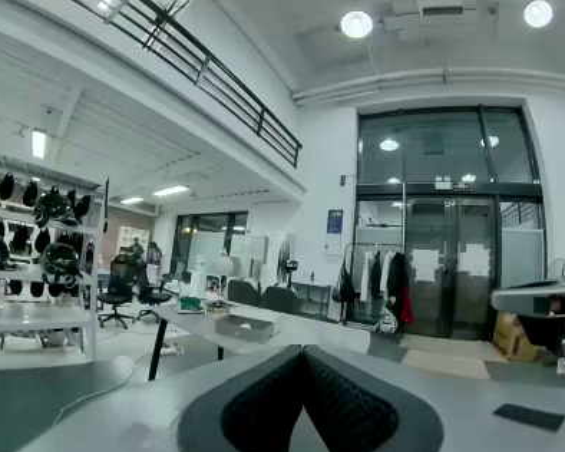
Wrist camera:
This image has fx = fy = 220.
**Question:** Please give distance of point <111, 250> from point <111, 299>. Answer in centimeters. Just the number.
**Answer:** 331

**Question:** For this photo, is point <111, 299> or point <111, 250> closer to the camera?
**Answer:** point <111, 299>

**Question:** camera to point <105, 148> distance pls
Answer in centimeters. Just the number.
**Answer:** 299

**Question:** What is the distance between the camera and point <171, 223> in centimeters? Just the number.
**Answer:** 615

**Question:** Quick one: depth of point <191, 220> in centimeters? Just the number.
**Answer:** 619

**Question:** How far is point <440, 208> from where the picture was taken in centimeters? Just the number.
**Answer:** 325

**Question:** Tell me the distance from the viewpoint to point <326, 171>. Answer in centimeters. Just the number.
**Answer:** 425

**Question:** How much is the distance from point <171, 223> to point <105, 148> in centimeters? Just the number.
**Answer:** 340

